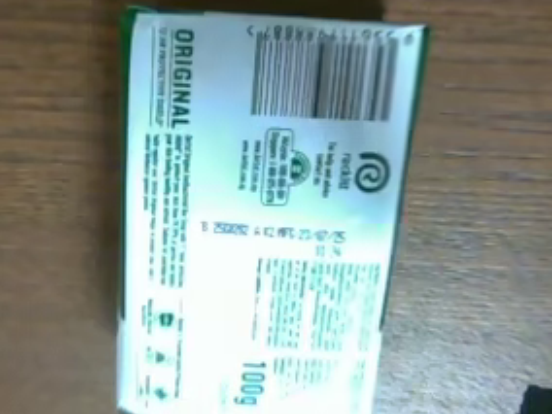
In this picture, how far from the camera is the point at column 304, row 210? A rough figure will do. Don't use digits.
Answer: Twelve centimetres.
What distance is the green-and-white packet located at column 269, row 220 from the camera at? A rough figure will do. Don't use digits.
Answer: Twelve centimetres.
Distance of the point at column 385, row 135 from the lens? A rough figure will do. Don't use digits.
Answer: Twelve centimetres.
